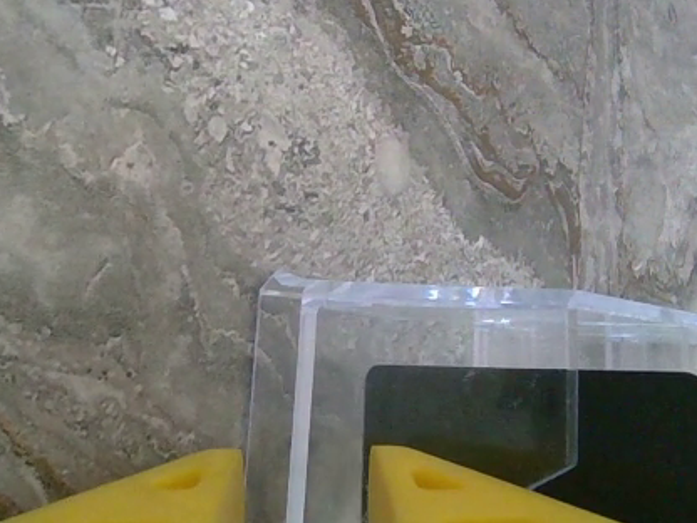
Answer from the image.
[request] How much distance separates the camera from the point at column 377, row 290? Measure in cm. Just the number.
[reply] 13.5
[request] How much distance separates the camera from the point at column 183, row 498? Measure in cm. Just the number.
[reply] 7.3
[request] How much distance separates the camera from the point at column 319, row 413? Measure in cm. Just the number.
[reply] 11.9
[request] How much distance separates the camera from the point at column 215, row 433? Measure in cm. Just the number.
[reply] 10.2
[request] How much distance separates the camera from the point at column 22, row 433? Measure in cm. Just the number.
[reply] 7.9
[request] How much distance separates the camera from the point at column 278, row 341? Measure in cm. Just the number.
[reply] 11.4
